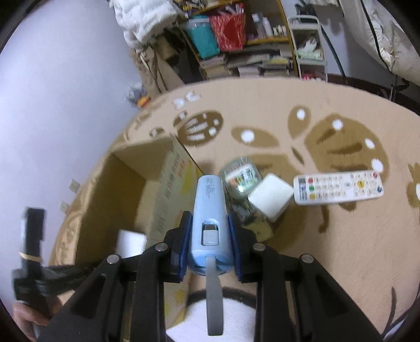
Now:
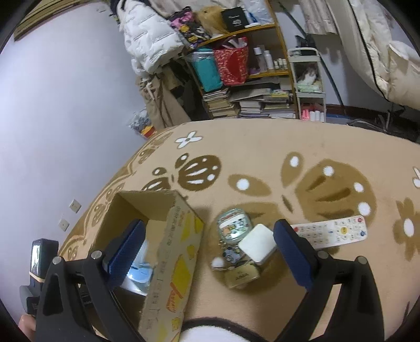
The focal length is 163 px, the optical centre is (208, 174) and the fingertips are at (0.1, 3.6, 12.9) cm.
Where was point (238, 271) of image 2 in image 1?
[249, 229]
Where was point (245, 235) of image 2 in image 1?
[255, 187]
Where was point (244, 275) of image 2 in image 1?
[256, 234]
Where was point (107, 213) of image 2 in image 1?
[100, 175]
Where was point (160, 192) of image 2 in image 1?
[156, 142]
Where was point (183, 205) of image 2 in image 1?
[183, 153]
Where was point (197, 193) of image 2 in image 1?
[198, 148]
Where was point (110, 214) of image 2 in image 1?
[103, 175]
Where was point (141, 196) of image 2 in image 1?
[136, 151]
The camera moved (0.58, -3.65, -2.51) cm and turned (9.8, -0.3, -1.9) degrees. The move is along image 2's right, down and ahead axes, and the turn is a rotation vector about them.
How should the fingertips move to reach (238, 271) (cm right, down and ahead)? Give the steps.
Same point in image 1: (249, 229)
Lens distortion: too large to triangulate
Depth ~ 20.4 cm
Right of the camera ~ 4.4 cm
Down from the camera ~ 14.0 cm
From the fingertips = (right, down, depth) - fingertips = (4.4, 14.0, 20.4) - (0.1, 3.6, 12.9) = (4.3, 10.4, 7.5) cm
Between the fingers? no
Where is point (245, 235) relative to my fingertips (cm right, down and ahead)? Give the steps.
Same point in image 1: (255, 187)
Lens distortion: too large to triangulate
Depth ~ 22.9 cm
Right of the camera ~ 5.5 cm
Down from the camera ~ 9.2 cm
From the fingertips = (right, down, depth) - fingertips = (5.5, 9.2, 22.9) - (0.1, 3.6, 12.9) = (5.4, 5.6, 10.0) cm
Between the fingers? no
